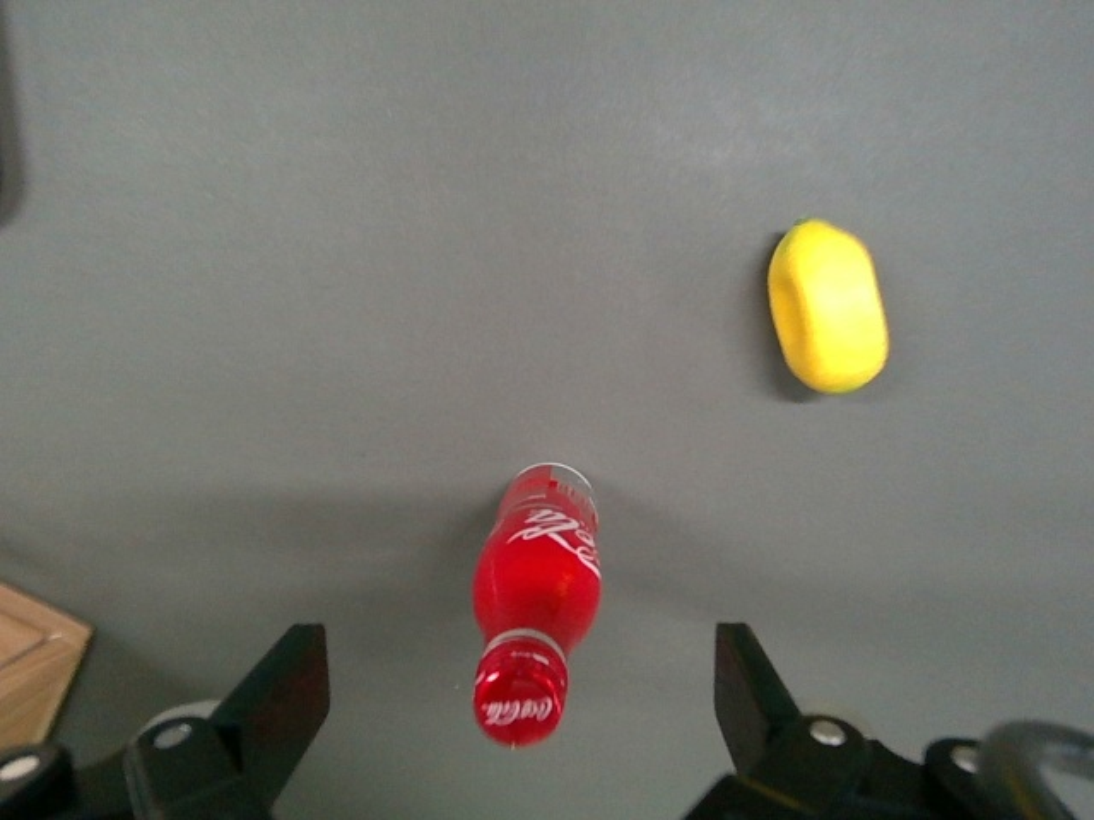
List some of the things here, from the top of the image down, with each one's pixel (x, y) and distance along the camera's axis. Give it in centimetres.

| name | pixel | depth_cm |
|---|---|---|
| yellow mango | [829, 320] | 30.3 |
| red coca-cola bottle | [537, 576] | 21.5 |
| brown wooden box | [41, 648] | 36.0 |

